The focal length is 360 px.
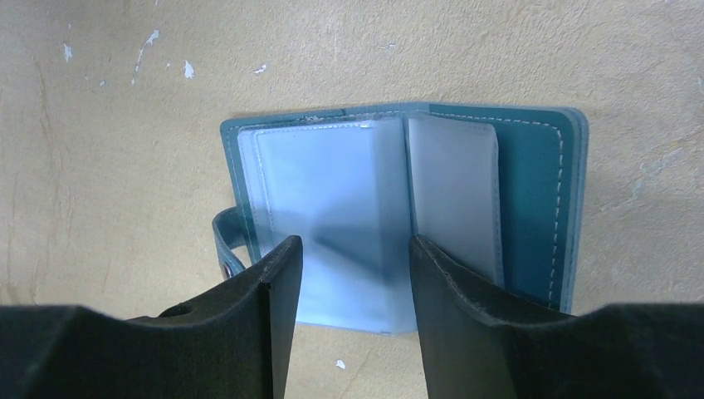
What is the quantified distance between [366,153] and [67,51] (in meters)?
0.162

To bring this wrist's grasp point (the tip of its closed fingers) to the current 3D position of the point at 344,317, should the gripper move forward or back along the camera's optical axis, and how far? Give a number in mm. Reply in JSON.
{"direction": "forward", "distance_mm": 23}

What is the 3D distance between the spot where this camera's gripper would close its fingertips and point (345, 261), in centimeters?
1.4

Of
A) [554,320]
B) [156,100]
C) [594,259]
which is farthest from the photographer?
[156,100]

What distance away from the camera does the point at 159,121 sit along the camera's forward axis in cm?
17.5

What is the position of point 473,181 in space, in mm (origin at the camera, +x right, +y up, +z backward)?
(40, 8, -125)

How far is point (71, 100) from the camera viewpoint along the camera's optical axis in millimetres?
186

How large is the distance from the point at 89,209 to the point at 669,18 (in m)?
0.280

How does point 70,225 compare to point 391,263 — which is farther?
point 70,225

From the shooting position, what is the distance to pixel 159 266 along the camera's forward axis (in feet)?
0.688

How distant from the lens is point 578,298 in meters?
0.145

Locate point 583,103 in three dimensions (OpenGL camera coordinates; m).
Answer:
(0.077, 0.035, -0.122)

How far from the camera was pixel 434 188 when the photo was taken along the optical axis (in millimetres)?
136

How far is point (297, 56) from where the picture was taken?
5.70 inches

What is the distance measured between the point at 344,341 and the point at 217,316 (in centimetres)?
13.3

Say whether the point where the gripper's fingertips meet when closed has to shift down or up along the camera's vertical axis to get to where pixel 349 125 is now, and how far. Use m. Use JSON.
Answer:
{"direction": "up", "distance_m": 0.046}

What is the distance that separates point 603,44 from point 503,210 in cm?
6.2

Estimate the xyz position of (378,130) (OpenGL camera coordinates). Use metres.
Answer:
(0.008, 0.028, -0.136)

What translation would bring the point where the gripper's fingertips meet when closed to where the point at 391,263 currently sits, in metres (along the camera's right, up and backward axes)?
(0.016, -0.009, -0.005)

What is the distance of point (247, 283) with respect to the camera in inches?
3.67

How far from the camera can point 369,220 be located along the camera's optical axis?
0.149 meters

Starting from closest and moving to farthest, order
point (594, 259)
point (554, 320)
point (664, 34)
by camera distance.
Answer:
point (554, 320), point (664, 34), point (594, 259)

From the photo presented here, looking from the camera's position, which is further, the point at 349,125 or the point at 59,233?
the point at 59,233

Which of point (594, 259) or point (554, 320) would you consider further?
point (594, 259)

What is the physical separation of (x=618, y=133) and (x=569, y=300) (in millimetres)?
63

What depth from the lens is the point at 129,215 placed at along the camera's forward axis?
202 mm

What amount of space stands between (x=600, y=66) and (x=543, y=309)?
0.090 m
